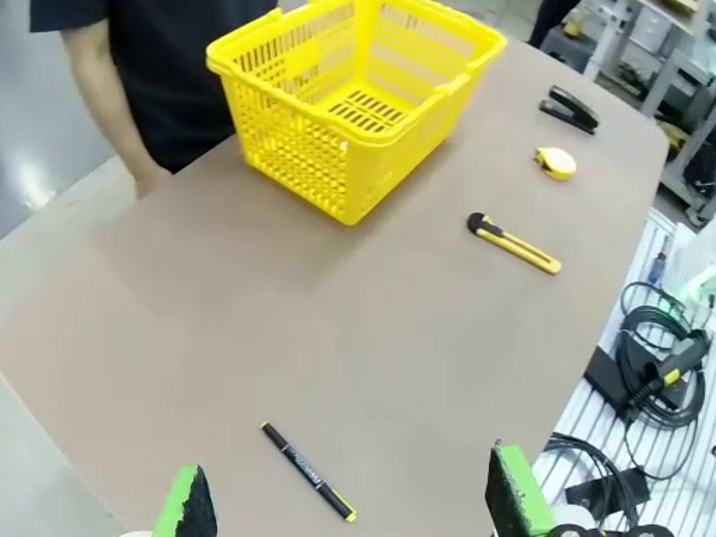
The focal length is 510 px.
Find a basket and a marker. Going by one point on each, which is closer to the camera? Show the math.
Basket: at (349, 86), depth ≈ 79.6 cm
Marker: at (293, 454), depth ≈ 49.7 cm
Comparison: 49.7 < 79.6
Answer: marker
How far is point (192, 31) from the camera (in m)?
0.678
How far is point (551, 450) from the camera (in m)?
0.660
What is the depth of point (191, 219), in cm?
64.5
